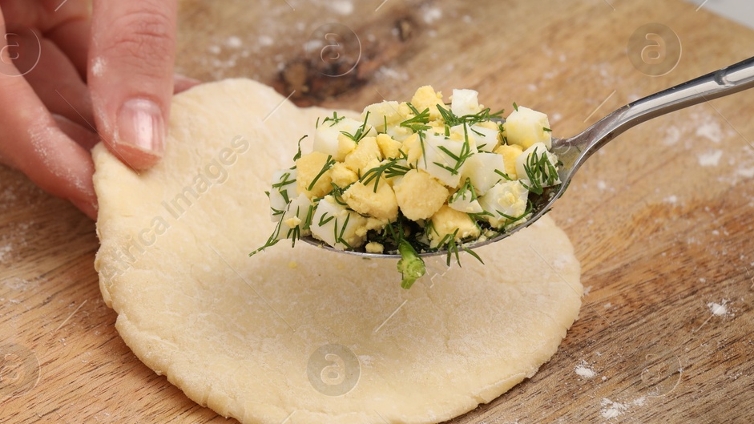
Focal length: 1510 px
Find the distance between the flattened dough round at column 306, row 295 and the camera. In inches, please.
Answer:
Around 13.3 inches
